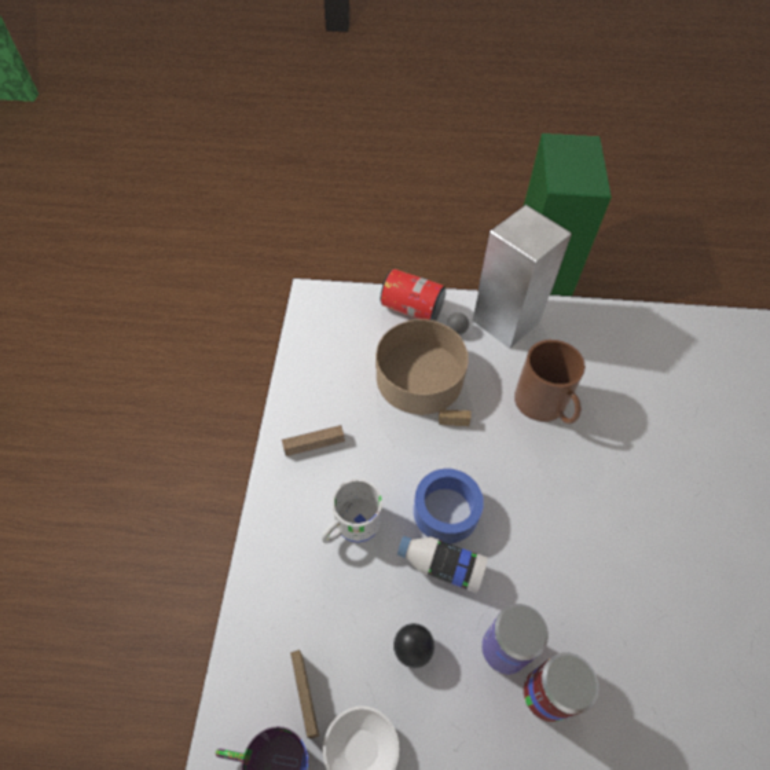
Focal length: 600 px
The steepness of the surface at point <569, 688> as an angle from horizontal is 0 degrees.
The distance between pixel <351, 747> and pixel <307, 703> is 0.083 meters.
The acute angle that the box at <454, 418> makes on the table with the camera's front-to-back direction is 88 degrees.
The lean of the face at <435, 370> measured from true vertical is 90 degrees.
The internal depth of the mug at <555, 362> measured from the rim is 0.105 meters.
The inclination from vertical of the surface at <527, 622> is 90 degrees.
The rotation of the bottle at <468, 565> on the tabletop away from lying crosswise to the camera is 20 degrees.
